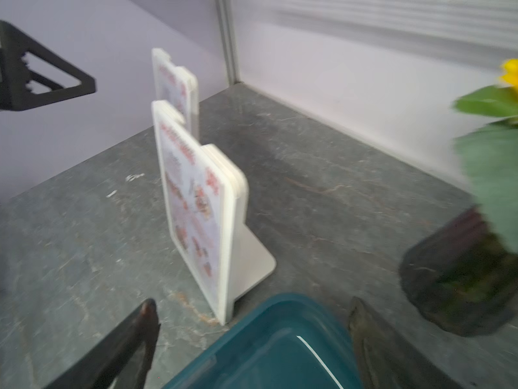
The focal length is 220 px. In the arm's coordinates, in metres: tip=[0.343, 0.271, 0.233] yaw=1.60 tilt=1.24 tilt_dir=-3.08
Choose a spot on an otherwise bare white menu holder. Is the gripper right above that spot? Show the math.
Otherwise bare white menu holder: at (229, 262)
Going straight down, the gripper lands at: (270, 376)
Error right in the image ~ -0.031 m
Error up in the image ~ 0.067 m
Image right, in the arm's axes = (cos(yaw), sin(yaw)) = (cos(1.60), sin(1.60)) = (-0.029, 1.000)
Image up, in the arm's axes = (-sin(yaw), cos(yaw)) = (-1.000, -0.029)
Move = error right * image right + error up * image up = -0.031 * (-0.029, 1.000) + 0.067 * (-1.000, -0.029) = (-0.066, -0.033) m
New position = tip + move = (0.343, 0.271) + (-0.066, -0.033) = (0.277, 0.238) m
Length of the move = sqrt((-0.066)**2 + (-0.033)**2) = 0.074 m
Lined up (within 0.02 m)? 0.074 >= 0.02, so no
